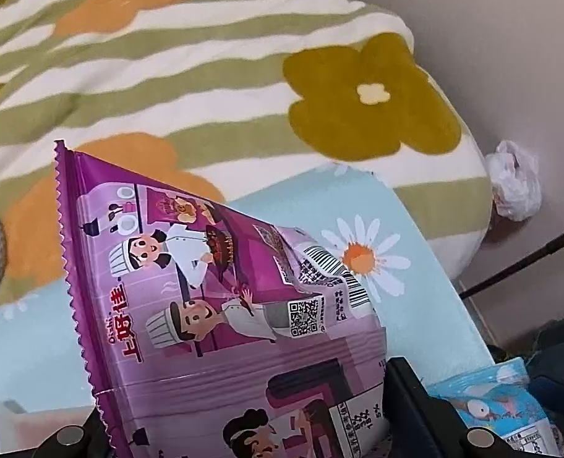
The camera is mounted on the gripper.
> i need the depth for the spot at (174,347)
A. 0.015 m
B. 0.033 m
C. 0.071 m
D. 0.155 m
C
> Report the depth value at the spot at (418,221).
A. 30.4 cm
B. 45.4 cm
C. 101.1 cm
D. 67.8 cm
B
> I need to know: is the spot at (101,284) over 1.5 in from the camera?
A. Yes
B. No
A
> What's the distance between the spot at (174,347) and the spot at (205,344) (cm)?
0.6 cm.
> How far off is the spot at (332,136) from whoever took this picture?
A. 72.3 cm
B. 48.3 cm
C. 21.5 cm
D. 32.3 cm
B
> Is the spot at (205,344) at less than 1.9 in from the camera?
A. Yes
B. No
B
